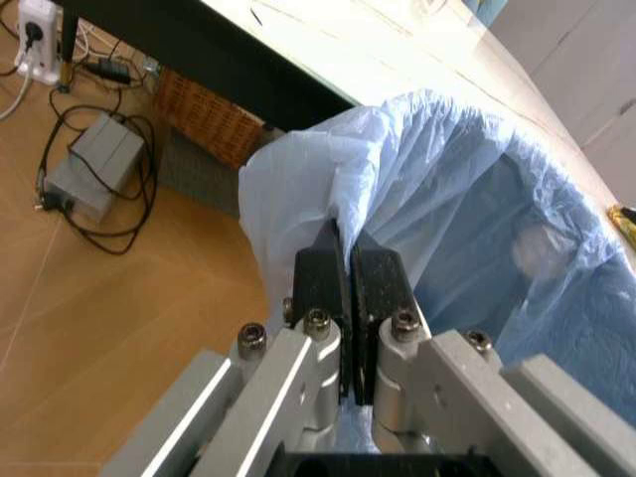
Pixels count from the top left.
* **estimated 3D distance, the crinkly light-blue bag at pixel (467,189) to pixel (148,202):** 95.8 centimeters.
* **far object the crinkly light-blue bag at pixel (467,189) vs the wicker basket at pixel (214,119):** The wicker basket.
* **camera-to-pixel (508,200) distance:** 20.8 centimeters.
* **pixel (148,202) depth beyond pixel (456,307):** 72.3 centimeters.
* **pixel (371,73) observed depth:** 23.9 centimeters.
